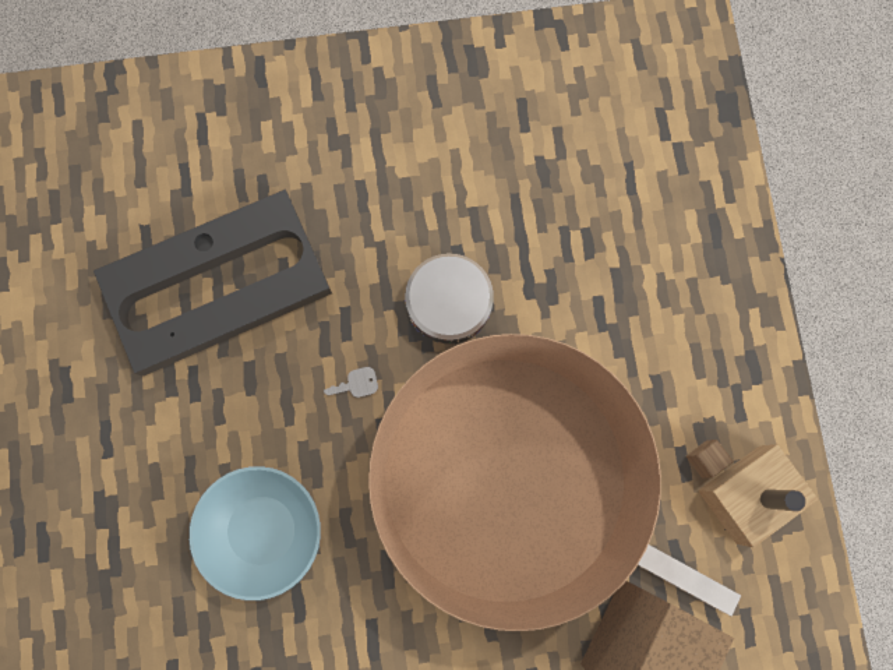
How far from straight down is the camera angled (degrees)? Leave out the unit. 10
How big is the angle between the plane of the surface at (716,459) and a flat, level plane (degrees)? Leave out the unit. 0
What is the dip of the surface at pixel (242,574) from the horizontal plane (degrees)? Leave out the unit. 43
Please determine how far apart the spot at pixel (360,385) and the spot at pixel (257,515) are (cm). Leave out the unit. 15.7
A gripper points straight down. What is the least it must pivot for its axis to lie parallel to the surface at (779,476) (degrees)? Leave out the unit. 90
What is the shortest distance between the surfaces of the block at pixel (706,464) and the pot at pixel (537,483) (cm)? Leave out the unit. 5.8
